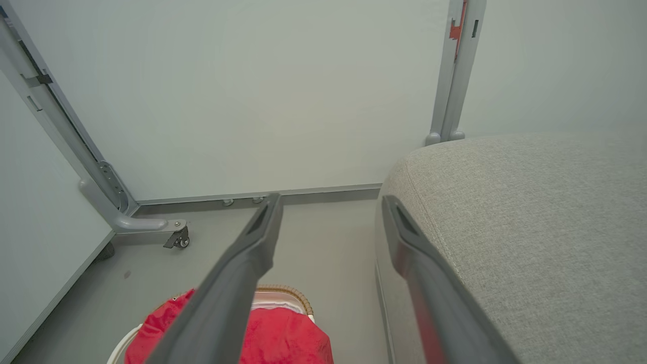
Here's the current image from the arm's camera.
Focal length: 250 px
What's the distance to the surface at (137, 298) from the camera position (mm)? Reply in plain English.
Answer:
From where the picture was taken, the surface at (137, 298) is about 617 millimetres away.
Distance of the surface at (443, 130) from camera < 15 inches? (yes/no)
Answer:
no
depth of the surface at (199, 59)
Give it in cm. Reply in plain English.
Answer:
The distance from the camera to the surface at (199, 59) is 57.5 centimetres.
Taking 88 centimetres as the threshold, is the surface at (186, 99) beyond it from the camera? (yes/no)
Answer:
no
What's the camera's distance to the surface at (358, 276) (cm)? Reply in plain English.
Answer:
The range from the camera to the surface at (358, 276) is 60.6 centimetres.
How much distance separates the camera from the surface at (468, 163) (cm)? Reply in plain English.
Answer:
From the viewpoint of this photo, the surface at (468, 163) is 34.2 centimetres away.
